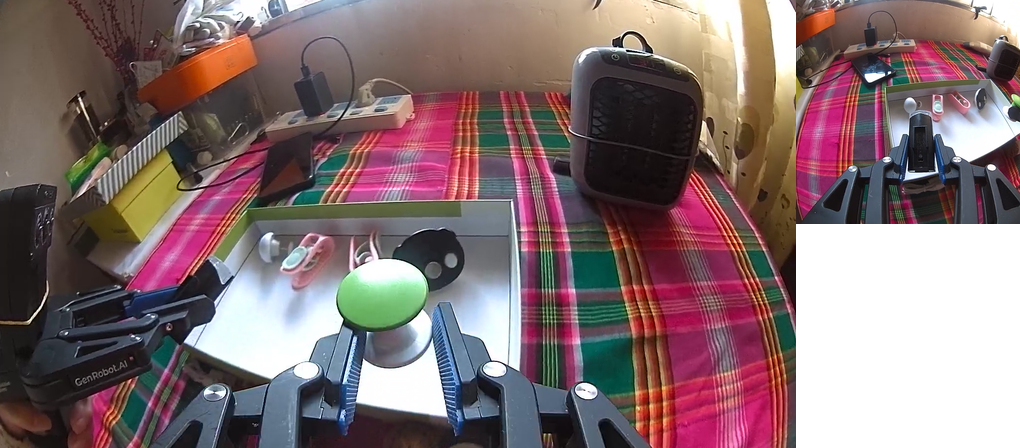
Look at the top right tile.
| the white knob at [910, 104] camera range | 7.1in |
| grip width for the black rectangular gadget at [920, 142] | 1.0in |
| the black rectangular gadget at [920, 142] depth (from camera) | 4.2in |
